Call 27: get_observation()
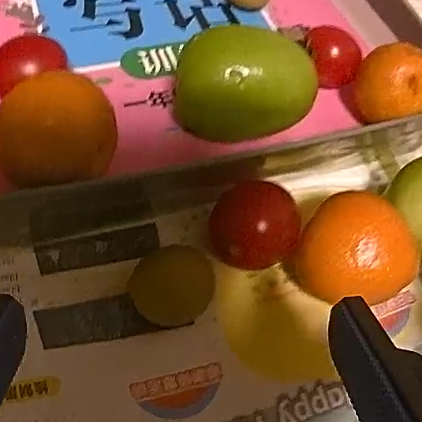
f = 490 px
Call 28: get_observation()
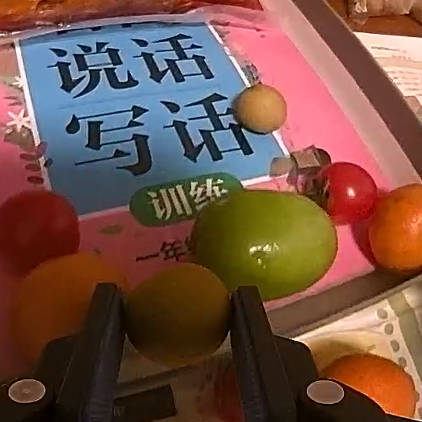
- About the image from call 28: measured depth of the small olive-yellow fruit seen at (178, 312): 11.1 cm
